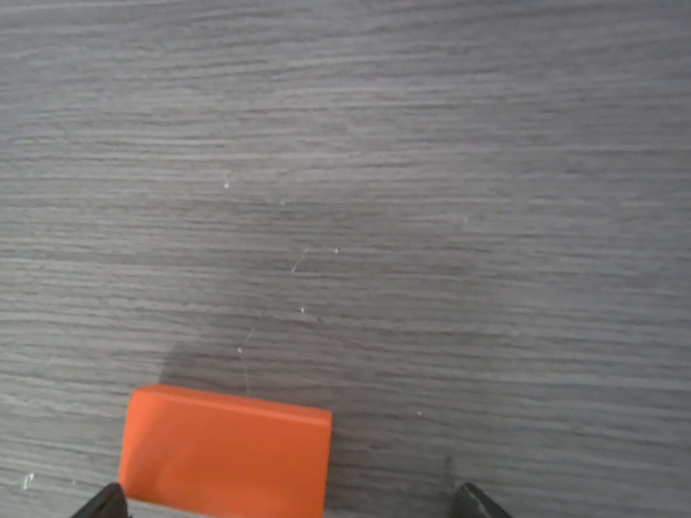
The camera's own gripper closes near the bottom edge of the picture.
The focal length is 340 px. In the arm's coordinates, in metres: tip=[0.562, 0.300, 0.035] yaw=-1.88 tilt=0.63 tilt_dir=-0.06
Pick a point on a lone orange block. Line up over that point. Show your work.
Lone orange block: pixel (224, 460)
Going straight down, the gripper lands at: (298, 499)
Gap right in the image ≈ -0.018 m
Gap up in the image ≈ 0.011 m
Image right, in the arm's axes = (cos(yaw), sin(yaw)) = (cos(-1.88), sin(-1.88)) = (-0.304, -0.953)
Image up, in the arm's axes = (-sin(yaw), cos(yaw)) = (0.953, -0.304)
Move = gap right × image right + gap up × image up = -0.018 × (-0.304, -0.953) + 0.011 × (0.953, -0.304) = (0.016, 0.014) m
Target = tip + move = (0.562, 0.300) + (0.016, 0.014) = (0.578, 0.314) m
Distance to move = √(0.016² + 0.014²) = 0.021 m
Lined up to begin with (within 0.02 m)? 0.021 ≥ 0.02, so no
